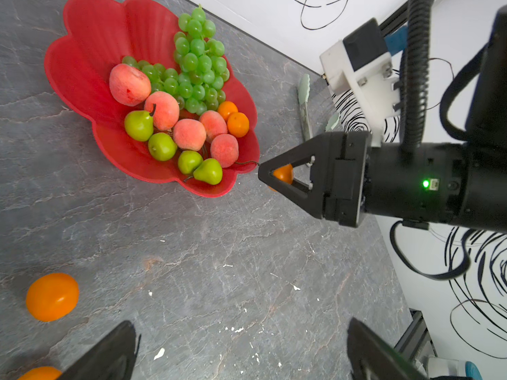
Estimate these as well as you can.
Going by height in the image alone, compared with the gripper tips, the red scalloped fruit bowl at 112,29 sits higher.
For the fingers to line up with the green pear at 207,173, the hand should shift 0.041 m to the left.
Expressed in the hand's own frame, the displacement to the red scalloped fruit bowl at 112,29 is 0.152 m to the left, 0.134 m up and 0.260 m forward.
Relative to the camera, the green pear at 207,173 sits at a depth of 0.270 m.
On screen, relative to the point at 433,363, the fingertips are higher.
